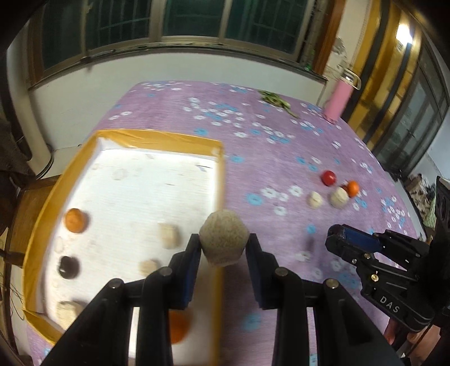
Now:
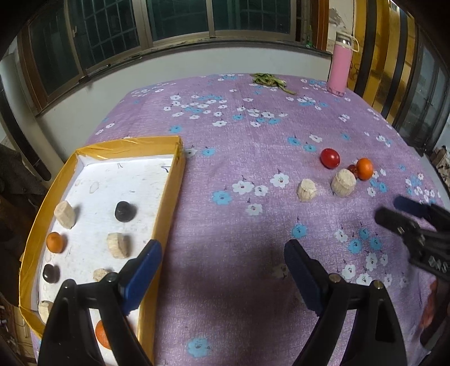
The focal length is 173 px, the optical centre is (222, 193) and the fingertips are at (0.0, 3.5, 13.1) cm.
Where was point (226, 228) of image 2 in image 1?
[262, 224]
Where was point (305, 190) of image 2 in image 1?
[315, 200]
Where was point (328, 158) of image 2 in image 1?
[328, 178]
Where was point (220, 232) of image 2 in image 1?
[258, 227]
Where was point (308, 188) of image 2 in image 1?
[317, 199]
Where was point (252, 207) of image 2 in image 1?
[278, 209]
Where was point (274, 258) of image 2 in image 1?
[298, 247]
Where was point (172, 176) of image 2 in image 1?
[222, 177]
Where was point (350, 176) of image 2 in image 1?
[344, 193]
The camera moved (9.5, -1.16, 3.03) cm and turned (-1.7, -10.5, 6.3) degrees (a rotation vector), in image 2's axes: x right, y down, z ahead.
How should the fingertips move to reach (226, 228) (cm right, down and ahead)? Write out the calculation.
Same point in image 1: (262, 224)
Lens distortion: small
Without the rotation = (262, 224) rotated by (1.7, 10.5, -6.3) degrees = (300, 214)
Disparity in x = 300 − 226 = 74 px
Pixels from centre = 300 − 222 = 78 px
Depth = (focal length × move right − pixels from centre × move ahead) ÷ disparity = (173 × 9.5 − 78 × 3.03) ÷ 74 = (1643.5 − 236.34) ÷ 74 = 1407.16 ÷ 74 = 19.0 cm
Right of the camera = (x − centre x) × depth ÷ focal length = (226 − 222) × 19.0 ÷ 173 = 0.4 cm
Down from the camera = (y − centre y) × depth ÷ focal length = (228 − 193) × 19.0 ÷ 173 = 3.8 cm
Offset = (right, down, depth) − fingertips = (0.4, 3.8, 19.0) − (0.0, 3.5, 13.1) = (0.4, 0.3, 5.9) cm
Between the fingers? no
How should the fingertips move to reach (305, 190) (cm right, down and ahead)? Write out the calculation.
Same point in image 1: (315, 200)
Lens distortion: too large to triangulate
Depth by eye ≈ 18.8 cm
Right of the camera ≈ 9.8 cm
Down from the camera ≈ -0.3 cm
Offset = (right, down, depth) − fingertips = (9.8, -0.3, 18.8) − (0.0, 3.5, 13.1) = (9.8, -3.8, 5.7) cm
Between the fingers? no
